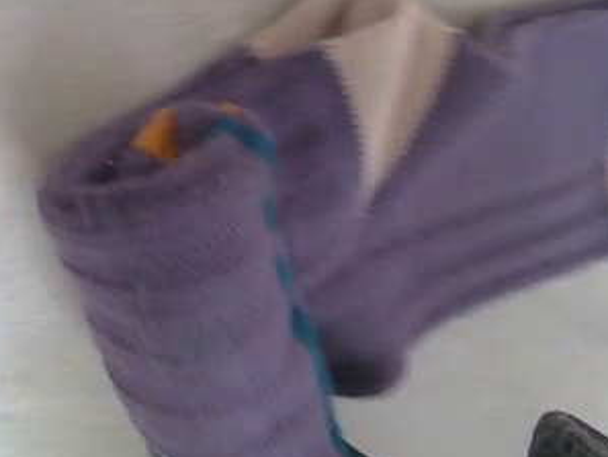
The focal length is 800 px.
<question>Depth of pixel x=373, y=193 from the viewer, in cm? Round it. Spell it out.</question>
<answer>Eighteen centimetres.</answer>
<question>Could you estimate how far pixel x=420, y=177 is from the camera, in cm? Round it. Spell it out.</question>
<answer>Twenty centimetres.</answer>
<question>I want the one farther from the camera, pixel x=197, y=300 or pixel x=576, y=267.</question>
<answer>Pixel x=576, y=267.</answer>
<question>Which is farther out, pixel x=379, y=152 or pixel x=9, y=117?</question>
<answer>Pixel x=379, y=152.</answer>
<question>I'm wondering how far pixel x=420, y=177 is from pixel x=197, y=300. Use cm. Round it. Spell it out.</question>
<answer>Nine centimetres.</answer>
